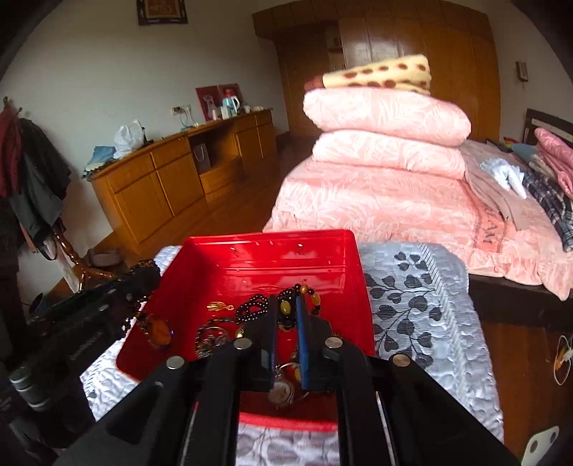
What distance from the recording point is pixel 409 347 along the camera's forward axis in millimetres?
200

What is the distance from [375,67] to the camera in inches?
23.00

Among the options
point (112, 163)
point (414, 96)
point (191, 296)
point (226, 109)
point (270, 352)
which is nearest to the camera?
point (270, 352)

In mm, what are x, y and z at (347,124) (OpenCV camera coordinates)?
(227, -446, 715)

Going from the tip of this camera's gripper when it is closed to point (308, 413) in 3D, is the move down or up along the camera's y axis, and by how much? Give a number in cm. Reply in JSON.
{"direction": "down", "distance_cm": 12.4}

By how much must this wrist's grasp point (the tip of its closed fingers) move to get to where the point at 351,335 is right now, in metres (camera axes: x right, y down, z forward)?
(0.072, 0.067, 0.099)

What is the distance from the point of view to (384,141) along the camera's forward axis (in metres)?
0.69

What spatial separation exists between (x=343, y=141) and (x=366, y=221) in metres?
0.34

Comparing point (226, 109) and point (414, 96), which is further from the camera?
point (226, 109)

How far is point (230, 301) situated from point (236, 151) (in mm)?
2154

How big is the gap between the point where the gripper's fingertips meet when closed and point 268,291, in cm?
17.8

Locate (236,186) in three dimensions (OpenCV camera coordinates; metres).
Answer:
(-0.497, -0.563, 2.073)

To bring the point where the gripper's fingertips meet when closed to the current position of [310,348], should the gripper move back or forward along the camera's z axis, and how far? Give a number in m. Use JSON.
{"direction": "back", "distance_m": 0.050}

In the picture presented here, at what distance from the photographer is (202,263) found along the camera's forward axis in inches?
13.36

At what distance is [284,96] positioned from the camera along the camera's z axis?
3.40 m

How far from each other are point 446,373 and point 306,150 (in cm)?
312.0

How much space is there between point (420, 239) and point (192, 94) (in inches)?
100.00

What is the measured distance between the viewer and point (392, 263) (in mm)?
309

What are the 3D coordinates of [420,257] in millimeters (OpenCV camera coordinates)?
(215, 22, 307)

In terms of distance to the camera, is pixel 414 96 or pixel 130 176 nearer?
pixel 414 96

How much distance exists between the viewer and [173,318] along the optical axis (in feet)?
0.86

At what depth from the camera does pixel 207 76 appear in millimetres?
1940

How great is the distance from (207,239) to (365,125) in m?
0.69

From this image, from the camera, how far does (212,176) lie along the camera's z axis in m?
1.84

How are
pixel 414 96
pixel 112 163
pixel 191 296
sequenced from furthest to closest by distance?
pixel 112 163, pixel 414 96, pixel 191 296

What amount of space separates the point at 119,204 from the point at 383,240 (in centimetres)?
152.7

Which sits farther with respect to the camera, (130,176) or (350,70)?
(130,176)
